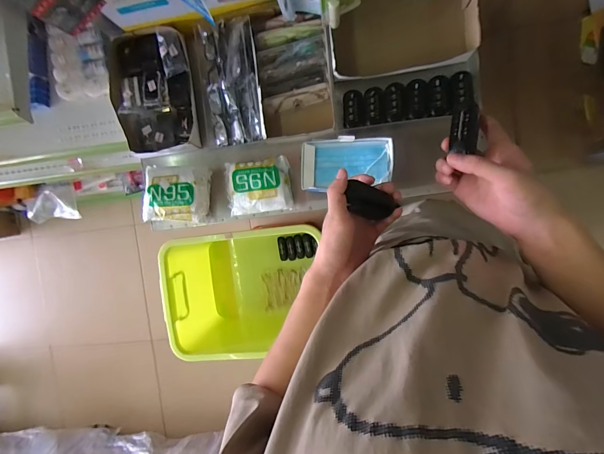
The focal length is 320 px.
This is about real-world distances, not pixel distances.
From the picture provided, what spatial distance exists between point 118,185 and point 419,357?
5.474 feet

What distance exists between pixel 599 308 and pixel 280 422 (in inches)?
13.35

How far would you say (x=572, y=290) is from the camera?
1.142 feet

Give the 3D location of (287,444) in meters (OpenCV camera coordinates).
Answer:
(-0.012, 0.170, 0.252)

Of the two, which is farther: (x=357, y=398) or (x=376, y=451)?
(x=357, y=398)

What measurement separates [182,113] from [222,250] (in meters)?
0.669

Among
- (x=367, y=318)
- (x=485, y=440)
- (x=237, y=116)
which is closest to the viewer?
(x=485, y=440)

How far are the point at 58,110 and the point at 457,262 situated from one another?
1.024 m

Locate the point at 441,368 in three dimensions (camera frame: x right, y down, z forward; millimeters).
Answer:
(108, 109, 250)

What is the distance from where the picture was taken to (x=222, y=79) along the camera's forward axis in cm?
72.1

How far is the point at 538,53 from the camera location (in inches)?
53.34

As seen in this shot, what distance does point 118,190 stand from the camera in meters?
1.615

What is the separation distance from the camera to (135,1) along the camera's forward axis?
0.600m

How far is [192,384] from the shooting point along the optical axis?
74.43 inches

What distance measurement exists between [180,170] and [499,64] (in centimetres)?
142.8

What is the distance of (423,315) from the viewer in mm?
297

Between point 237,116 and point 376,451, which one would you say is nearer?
point 376,451

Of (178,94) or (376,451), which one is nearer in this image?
(376,451)

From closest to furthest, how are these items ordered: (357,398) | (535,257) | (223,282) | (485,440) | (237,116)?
1. (485,440)
2. (357,398)
3. (535,257)
4. (237,116)
5. (223,282)

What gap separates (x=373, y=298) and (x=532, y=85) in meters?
1.533

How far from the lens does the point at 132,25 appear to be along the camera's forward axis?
74.6 centimetres

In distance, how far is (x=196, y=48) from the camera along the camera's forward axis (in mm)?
747

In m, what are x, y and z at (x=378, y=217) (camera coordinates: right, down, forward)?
(0.107, -0.013, 0.452)
